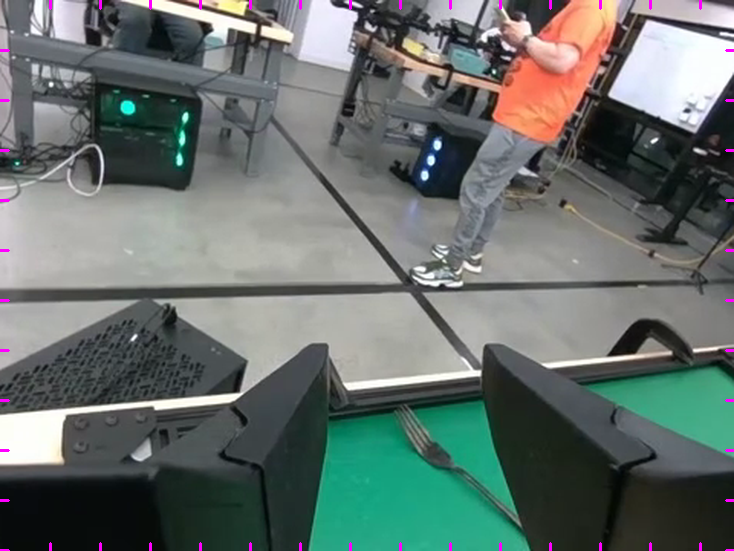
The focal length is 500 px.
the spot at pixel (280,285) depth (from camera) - 6.9 feet
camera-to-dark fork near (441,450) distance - 1.5 feet
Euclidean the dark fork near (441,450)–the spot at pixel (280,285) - 5.6 feet
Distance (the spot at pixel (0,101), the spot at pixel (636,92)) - 17.6 feet
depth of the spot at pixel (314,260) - 7.7 feet
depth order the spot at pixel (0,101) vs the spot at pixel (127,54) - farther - the spot at pixel (0,101)
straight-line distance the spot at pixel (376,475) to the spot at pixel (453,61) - 10.6 feet
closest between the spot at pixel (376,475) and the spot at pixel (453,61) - the spot at pixel (376,475)
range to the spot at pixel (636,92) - 16.4 feet
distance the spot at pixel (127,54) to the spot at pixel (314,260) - 4.2 feet
